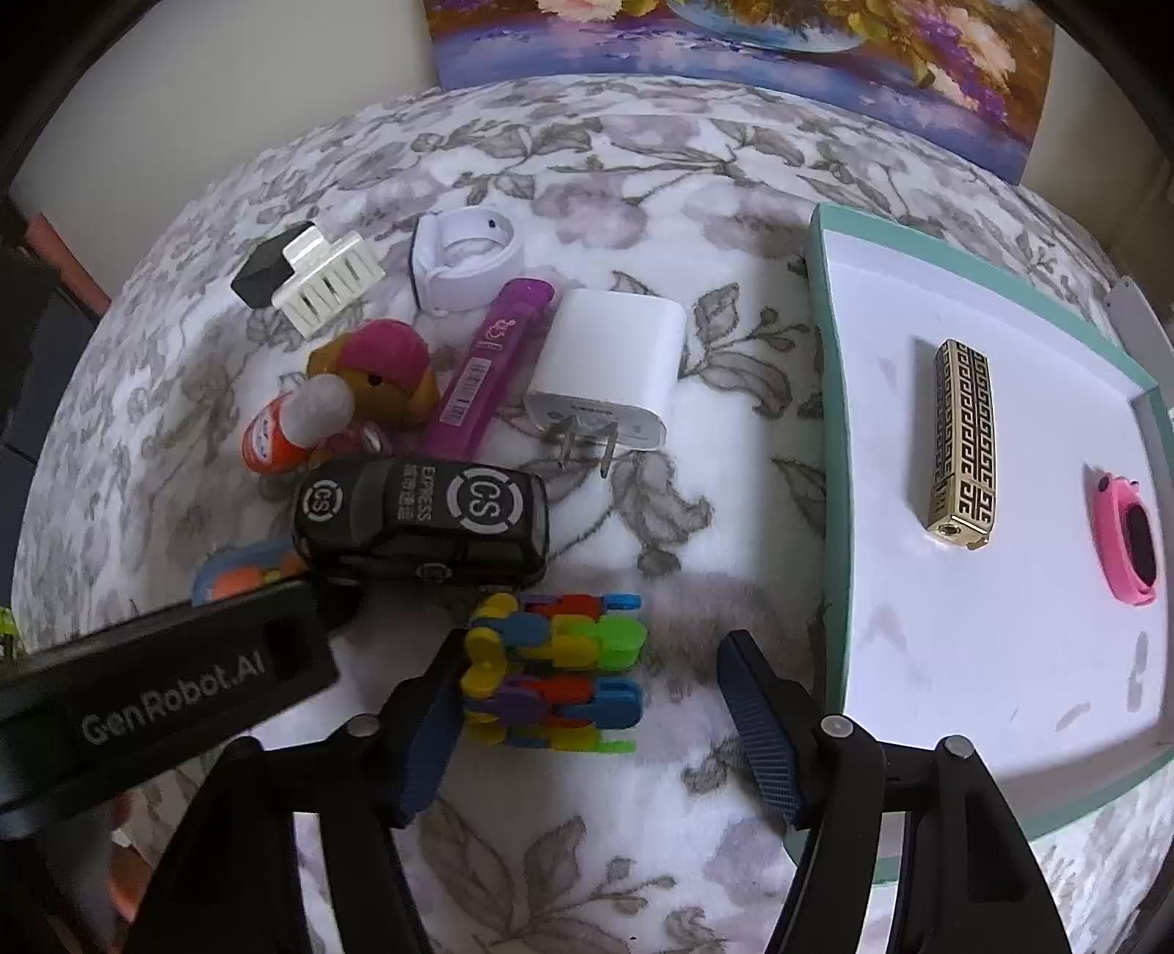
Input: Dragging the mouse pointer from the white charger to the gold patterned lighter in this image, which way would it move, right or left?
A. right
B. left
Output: A
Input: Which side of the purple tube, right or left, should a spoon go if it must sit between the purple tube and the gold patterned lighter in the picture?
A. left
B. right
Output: B
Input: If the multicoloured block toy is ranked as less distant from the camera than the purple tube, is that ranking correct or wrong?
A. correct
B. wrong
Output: A
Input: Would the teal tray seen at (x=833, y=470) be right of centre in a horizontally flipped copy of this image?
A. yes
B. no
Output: B
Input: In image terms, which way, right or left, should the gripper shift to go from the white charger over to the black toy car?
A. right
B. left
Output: B
